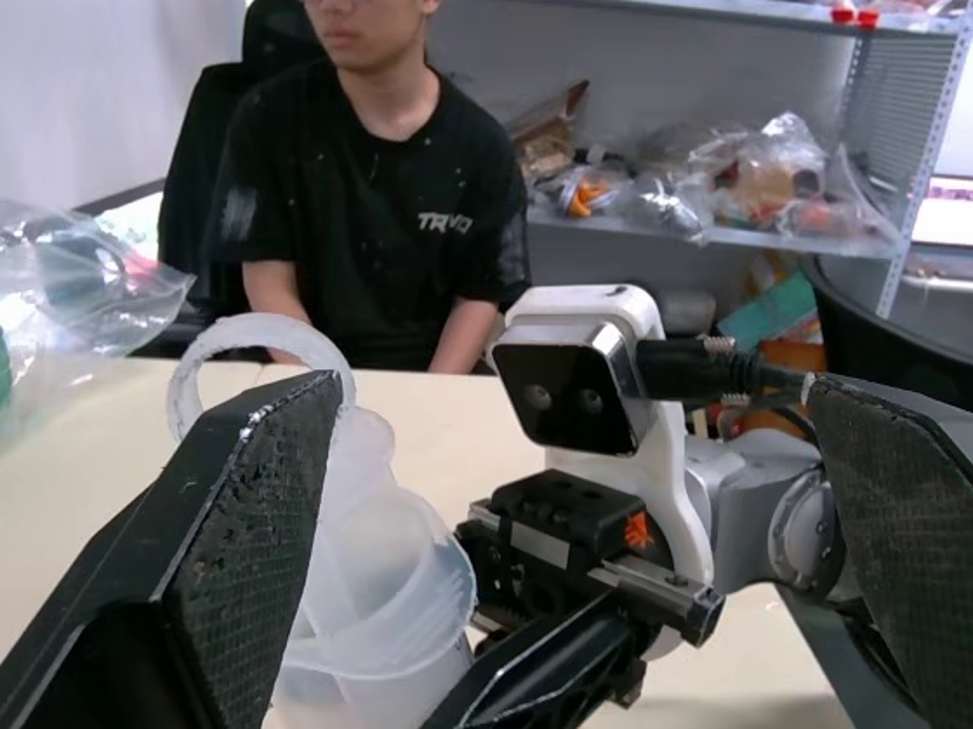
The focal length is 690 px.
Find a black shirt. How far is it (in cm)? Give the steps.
Pixel: (393, 229)
Edge pixels: (302, 299), (463, 94)
Apparent span = sqrt((463 - 302)**2 + (299 - 94)**2) = 261 px
Real span ~ 35.8 cm
Distance = focal length * real span / apparent span = 690 * 35.8 / 261 = 94.6 cm
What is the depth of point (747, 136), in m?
1.471
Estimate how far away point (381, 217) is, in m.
0.911
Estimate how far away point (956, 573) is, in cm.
7.0
